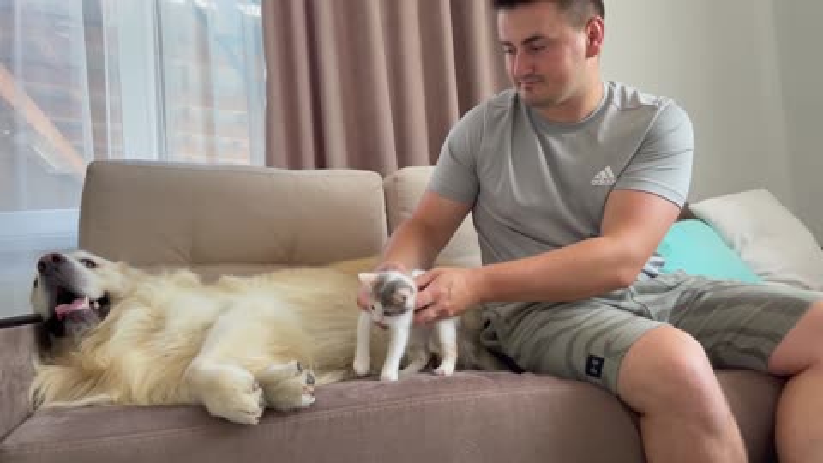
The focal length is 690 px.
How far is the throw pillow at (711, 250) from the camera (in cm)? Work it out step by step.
Opposite edges: (662, 266), (761, 279)
Physical span ≈ 29.3 cm
Span in the image = √((761 − 662)² + (279 − 266)²) = 100 px
Depth = focal length × physical span / span in the image = 690 × 29.3 / 100 = 202.2 cm
